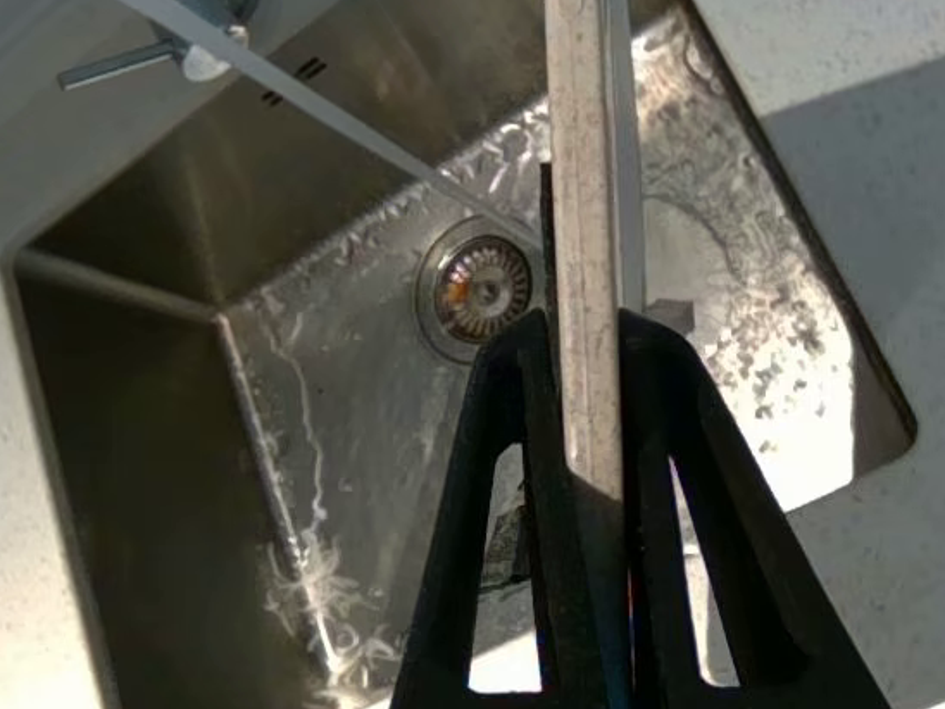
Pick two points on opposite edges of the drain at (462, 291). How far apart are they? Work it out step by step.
Physical size ≈ 10.8 cm
Edge pixels: (422, 328), (515, 245)
Size in pixels = √((515 − 422)² + (328 − 245)²) = 125 px
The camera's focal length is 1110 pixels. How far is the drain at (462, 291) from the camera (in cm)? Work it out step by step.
Depth = focal length × physical size / size in pixels = 1110 × 10.8 / 125 = 95.9 cm
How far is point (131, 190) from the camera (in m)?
0.84
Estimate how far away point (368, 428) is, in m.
0.96
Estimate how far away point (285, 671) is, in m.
0.91
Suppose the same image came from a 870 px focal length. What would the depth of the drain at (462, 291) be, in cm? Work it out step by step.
Depth = focal length × physical size / size in pixels = 870 × 10.8 / 125 = 75.2 cm
